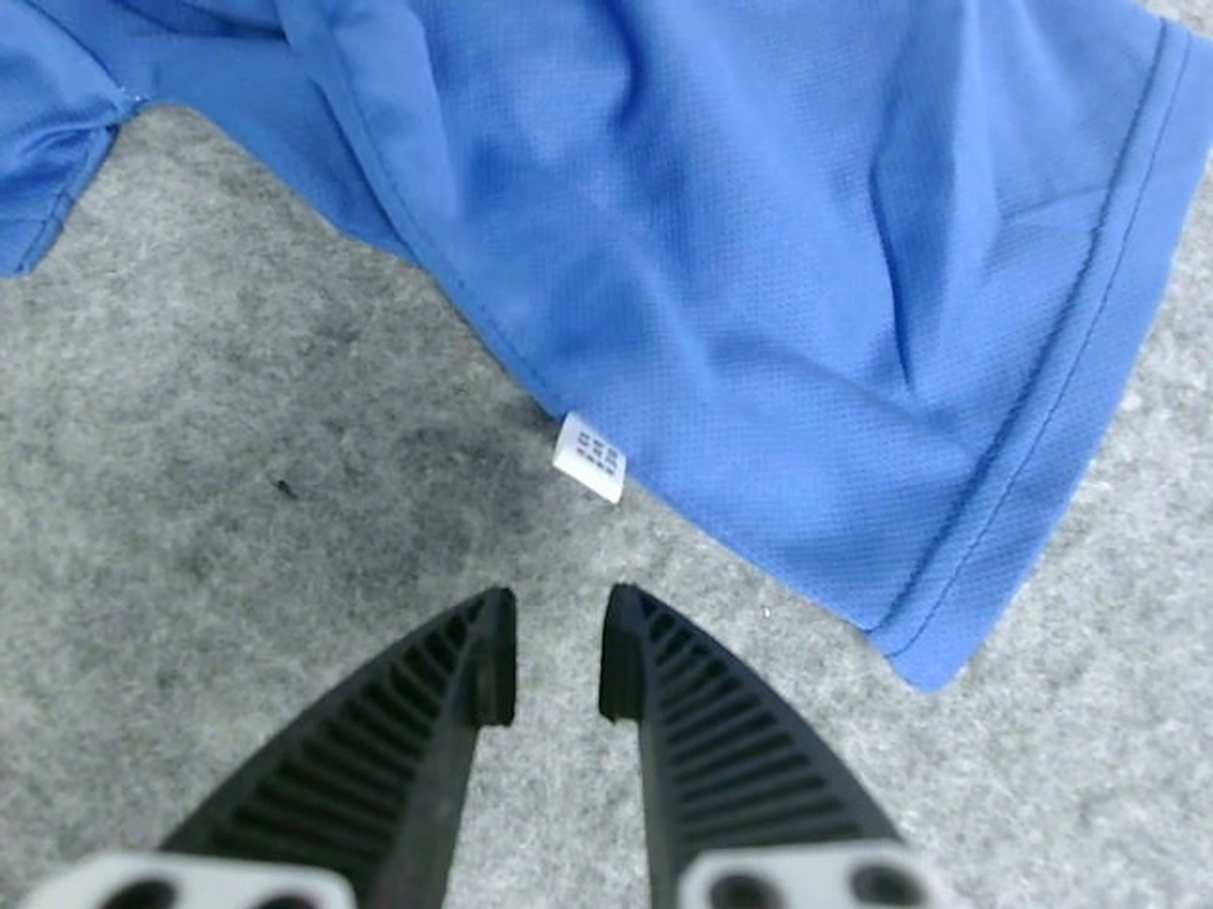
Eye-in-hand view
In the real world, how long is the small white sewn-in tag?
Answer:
approximately 1.6 centimeters
